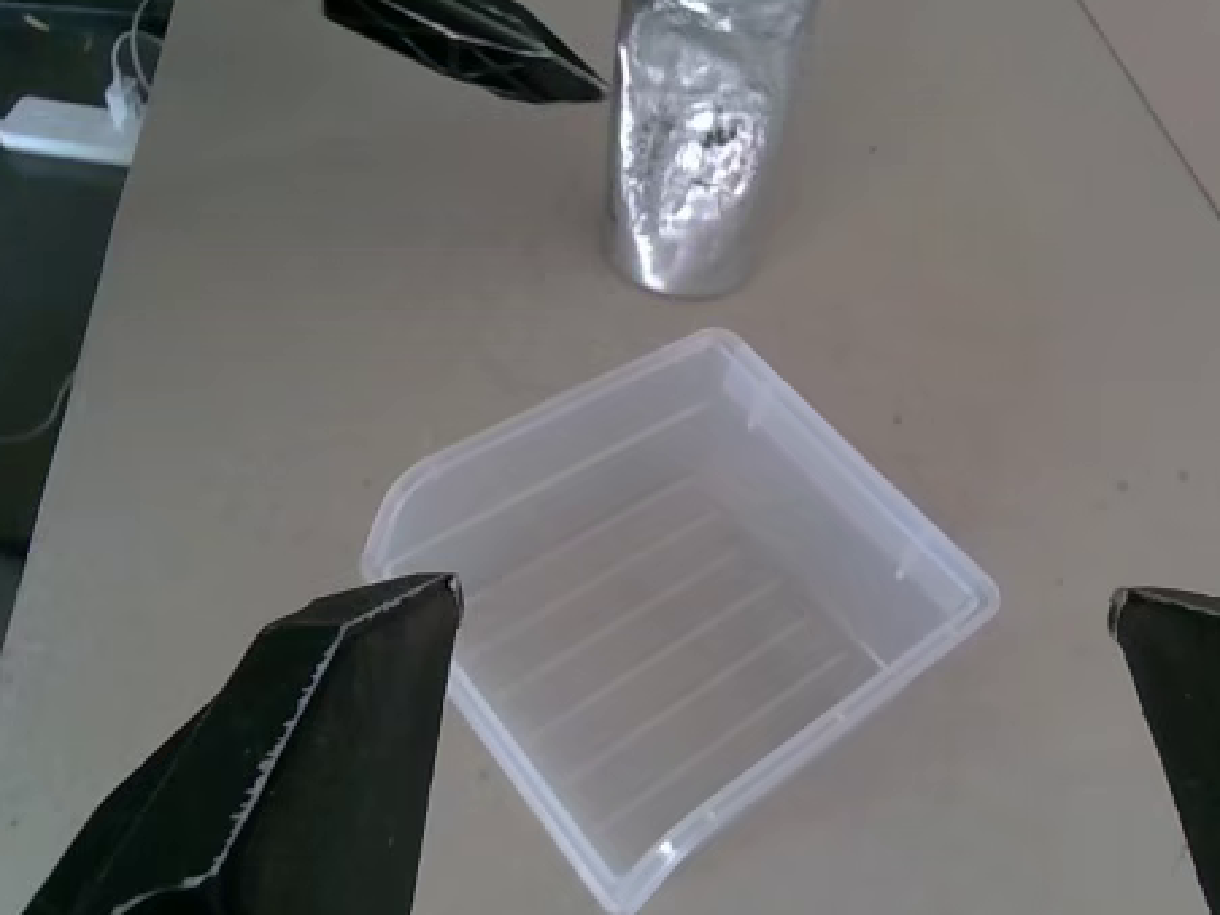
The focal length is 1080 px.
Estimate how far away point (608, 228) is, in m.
0.34
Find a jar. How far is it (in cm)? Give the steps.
Pixel: (711, 93)
Opposite edges: (617, 65), (789, 99)
Apparent size = sqrt((789 - 617)**2 + (99 - 65)**2) = 175 px
Actual size ~ 4.8 cm
Depth = focal length * actual size / apparent size = 1080 * 4.8 / 175 = 29.6 cm
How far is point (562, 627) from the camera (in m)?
0.27
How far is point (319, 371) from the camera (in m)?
0.30
